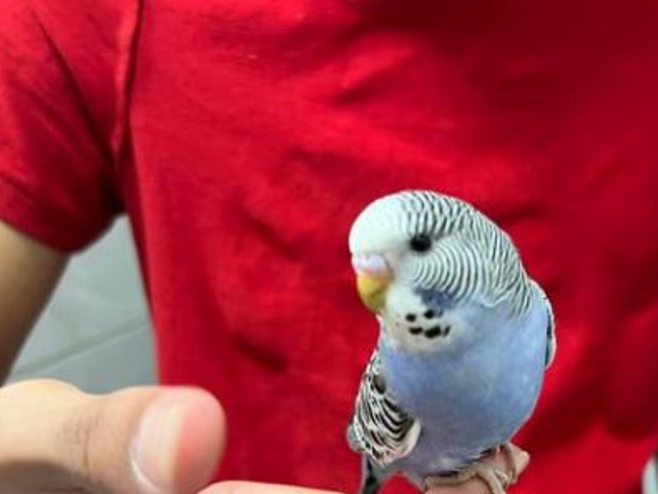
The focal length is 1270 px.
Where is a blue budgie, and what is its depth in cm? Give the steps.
Pixel: (444, 345)
Edges: (437, 195), (451, 481)
Apparent size = √((451 - 437)² + (481 - 195)²) = 286 px
True size ≈ 8.8 cm
Distance = focal length · true size / apparent size = 1270 · 8.8 / 286 = 39.1 cm
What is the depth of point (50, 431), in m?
0.310
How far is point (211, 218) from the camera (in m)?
0.542
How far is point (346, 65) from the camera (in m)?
0.521
